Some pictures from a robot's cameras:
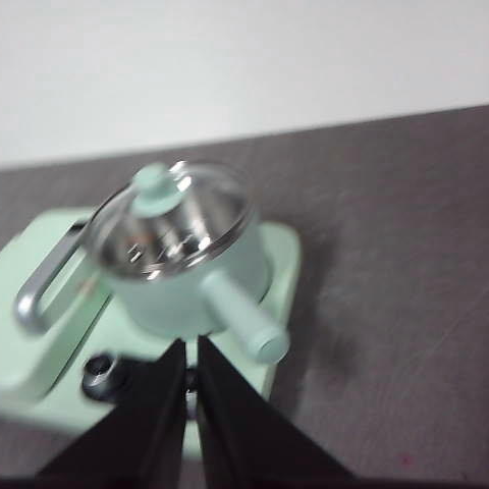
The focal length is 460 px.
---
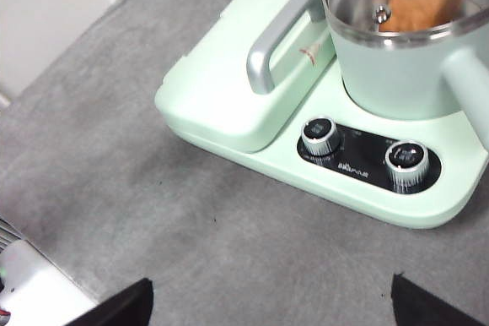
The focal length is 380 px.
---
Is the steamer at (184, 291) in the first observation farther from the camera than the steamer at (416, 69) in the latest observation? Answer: Yes.
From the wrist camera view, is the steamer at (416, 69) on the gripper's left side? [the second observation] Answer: No.
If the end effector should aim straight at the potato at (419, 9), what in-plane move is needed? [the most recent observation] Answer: 11.8 cm to the right, 10.2 cm up.
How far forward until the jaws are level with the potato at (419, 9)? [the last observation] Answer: About 23.3 cm.
